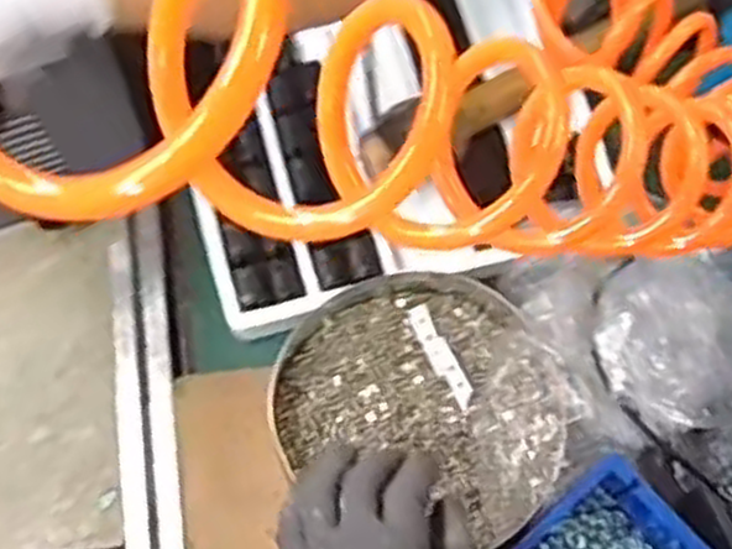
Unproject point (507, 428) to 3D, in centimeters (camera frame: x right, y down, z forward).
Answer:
(9.4, 10.3, 64.3)

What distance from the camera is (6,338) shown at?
73.1 centimetres

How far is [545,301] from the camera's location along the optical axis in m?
0.631

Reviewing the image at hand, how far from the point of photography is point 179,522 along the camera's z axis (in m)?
0.689

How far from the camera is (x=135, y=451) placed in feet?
2.270

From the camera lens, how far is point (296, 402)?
65.5 centimetres

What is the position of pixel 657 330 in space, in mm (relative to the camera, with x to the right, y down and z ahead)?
(184, 37, 617)

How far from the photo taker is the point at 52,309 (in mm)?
772

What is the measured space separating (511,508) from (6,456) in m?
0.355

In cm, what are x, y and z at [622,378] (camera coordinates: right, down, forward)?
(16.2, 6.7, 61.4)

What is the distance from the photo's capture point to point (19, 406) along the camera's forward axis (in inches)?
27.76

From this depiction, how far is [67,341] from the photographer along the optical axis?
765 millimetres

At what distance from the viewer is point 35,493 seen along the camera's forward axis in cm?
67.3
